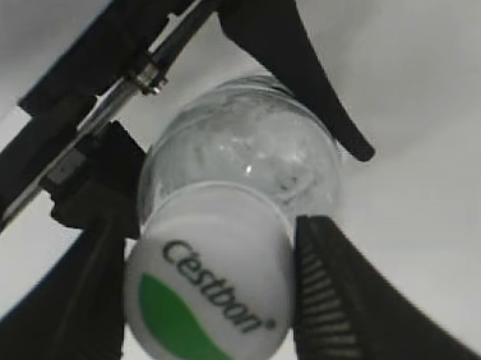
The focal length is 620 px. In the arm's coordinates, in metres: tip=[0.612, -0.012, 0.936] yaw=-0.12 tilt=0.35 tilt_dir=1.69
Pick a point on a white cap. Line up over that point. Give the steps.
White cap: pixel (208, 298)
Where the gripper would land: (211, 265)
Error right in the image ≈ -0.001 m
Error up in the image ≈ -0.004 m
Image right, in the arm's axes = (cos(yaw), sin(yaw)) = (cos(-0.12), sin(-0.12)) = (0.993, -0.120)
Image up, in the arm's axes = (-sin(yaw), cos(yaw)) = (0.120, 0.993)
Move = error right · image right + error up · image up = -0.001 · (0.993, -0.120) + (-0.004) · (0.120, 0.993) = (-0.001, -0.004) m
Goal = tip + move = (0.612, -0.012) + (-0.001, -0.004) = (0.611, -0.016) m
Distance to move = √((-0.001)² + (-0.004)²) = 0.004 m
Lined up before the move (within 0.02 m)? 0.004 < 0.02, so yes
